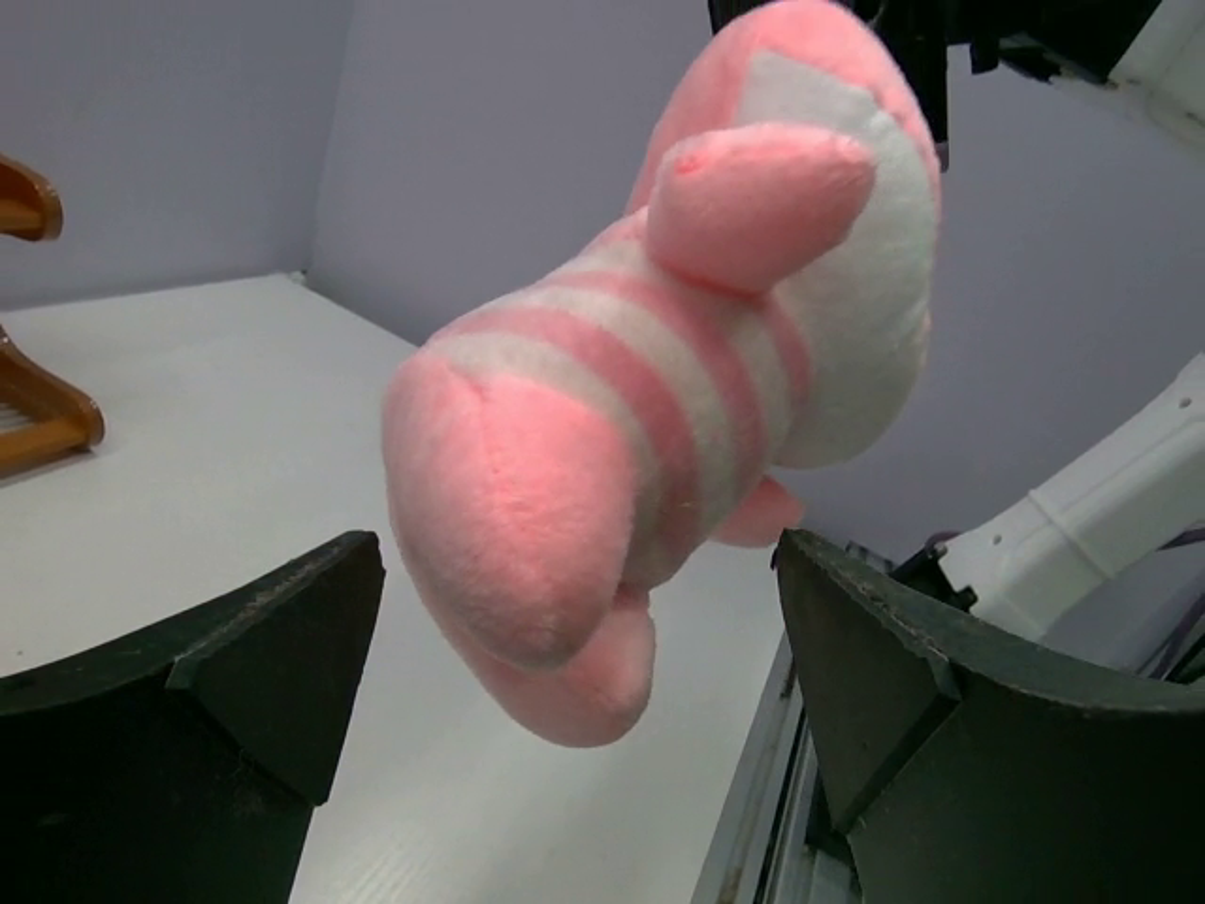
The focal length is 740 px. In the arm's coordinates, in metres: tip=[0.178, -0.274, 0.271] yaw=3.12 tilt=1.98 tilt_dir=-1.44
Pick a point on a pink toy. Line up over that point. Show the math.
Pink toy: pixel (595, 422)
Where the gripper would land: (579, 542)
Gap right in the picture ≈ -0.007 m (as if seen from straight overhead; perspective puts the point's pixel right of the landing spot)
Gap up in the picture ≈ -0.017 m (as if seen from straight overhead; perspective puts the point's pixel above the landing spot)
Picture right, in the arm's axes = (cos(yaw), sin(yaw)) = (cos(3.12), sin(3.12)) = (-1.000, 0.022)
Picture up, in the arm's axes = (-sin(yaw), cos(yaw)) = (-0.022, -1.000)
Move = gap right * picture right + gap up * picture up = -0.007 * (-1.000, 0.022) + (-0.017) * (-0.022, -1.000) = (0.007, 0.017) m
Target = tip + move = (0.178, -0.274) + (0.007, 0.017) = (0.185, -0.257) m
Length of the move = sqrt(0.007^2 + 0.017^2) = 0.018 m
Lined up already (within 0.02 m)? 0.018 < 0.02, so yes
